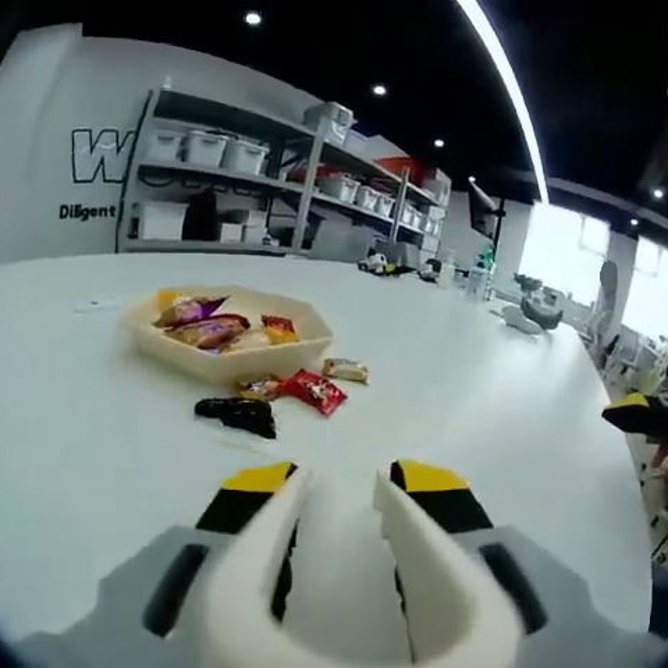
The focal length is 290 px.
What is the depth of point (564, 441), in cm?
20.3
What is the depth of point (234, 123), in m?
1.885
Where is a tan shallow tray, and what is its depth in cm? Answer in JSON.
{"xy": [280, 361], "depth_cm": 21.7}
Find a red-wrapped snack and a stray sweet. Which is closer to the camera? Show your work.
Red-wrapped snack: at (308, 386), depth ~ 20.7 cm
Stray sweet: at (336, 368), depth ~ 25.6 cm
Depths: 20.7 < 25.6
Answer: red-wrapped snack
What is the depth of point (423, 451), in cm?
17.8
